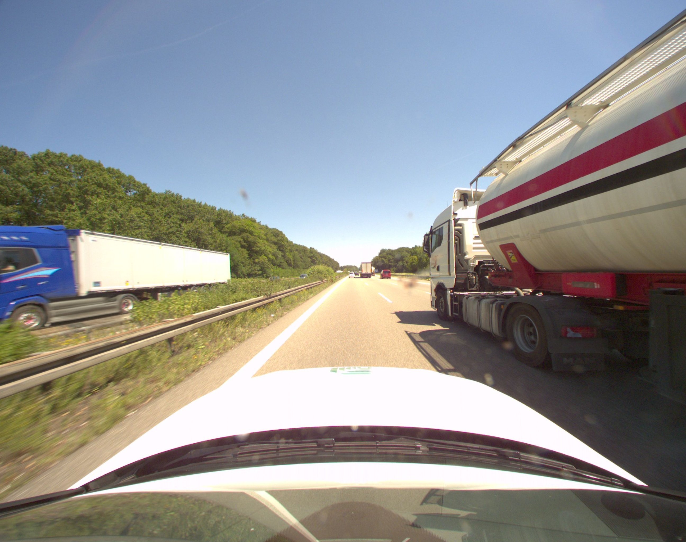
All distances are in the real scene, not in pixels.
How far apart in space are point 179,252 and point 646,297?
2089 centimetres

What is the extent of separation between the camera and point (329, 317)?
8479 millimetres

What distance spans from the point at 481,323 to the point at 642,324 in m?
3.12

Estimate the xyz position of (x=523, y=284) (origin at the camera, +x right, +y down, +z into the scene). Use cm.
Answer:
(309, 27, 451)

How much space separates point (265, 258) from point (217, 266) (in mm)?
56501

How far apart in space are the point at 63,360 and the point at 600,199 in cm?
626

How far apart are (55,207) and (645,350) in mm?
60606

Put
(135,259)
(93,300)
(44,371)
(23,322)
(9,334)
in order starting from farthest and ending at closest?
(135,259) → (93,300) → (23,322) → (9,334) → (44,371)

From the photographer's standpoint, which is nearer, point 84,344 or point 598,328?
point 598,328

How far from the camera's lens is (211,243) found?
5390cm

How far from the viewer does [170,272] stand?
16561 mm

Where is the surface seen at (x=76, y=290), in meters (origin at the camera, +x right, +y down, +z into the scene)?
(-11.42, 0.86, 10.82)

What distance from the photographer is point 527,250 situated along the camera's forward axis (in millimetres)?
4376

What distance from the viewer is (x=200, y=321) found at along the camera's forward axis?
5427mm

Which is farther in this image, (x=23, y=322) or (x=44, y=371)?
(x=23, y=322)

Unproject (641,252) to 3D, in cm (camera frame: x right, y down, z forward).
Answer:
(316, -18, 276)

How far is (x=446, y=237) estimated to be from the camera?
7.66m

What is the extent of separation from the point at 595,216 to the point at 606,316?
1.12m

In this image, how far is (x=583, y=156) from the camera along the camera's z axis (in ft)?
10.0

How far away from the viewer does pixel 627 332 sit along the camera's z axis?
8.74 ft

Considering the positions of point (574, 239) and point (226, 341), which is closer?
point (574, 239)

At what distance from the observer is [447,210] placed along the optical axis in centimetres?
771

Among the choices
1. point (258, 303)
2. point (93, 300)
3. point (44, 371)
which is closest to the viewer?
point (44, 371)
